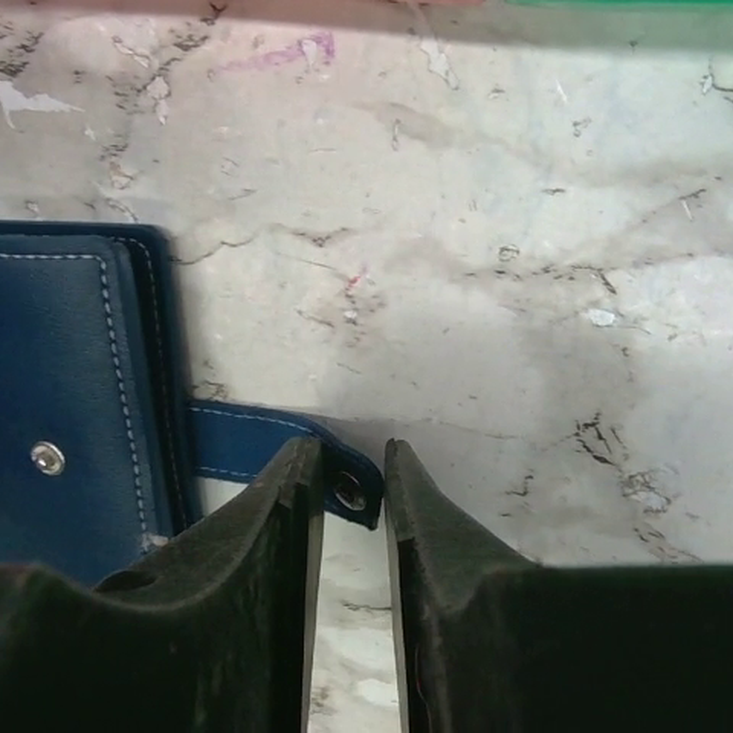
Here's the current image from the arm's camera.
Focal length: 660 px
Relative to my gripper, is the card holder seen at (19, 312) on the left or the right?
left
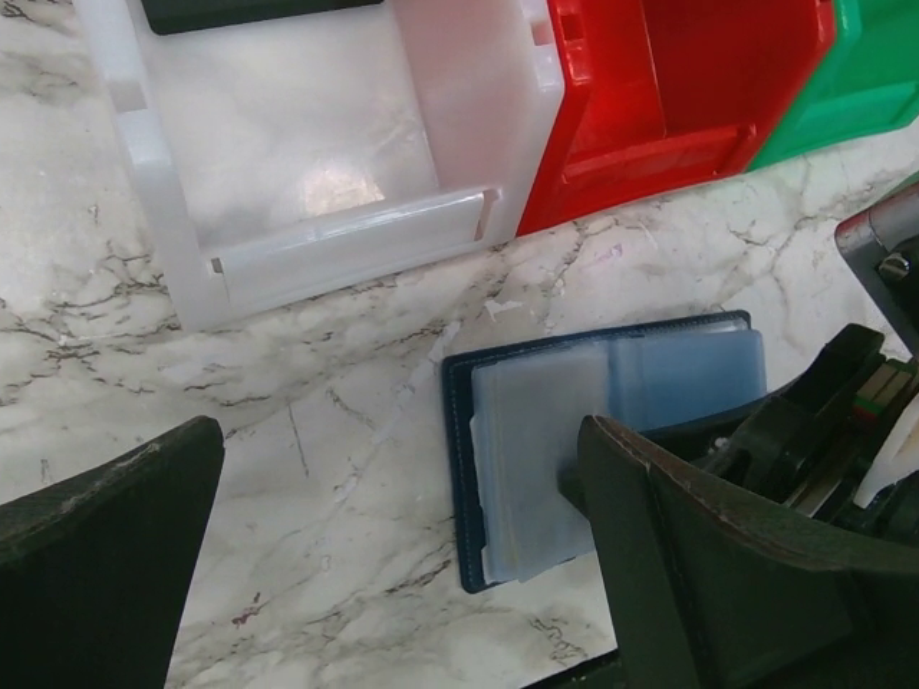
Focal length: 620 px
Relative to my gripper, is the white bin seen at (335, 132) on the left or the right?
left
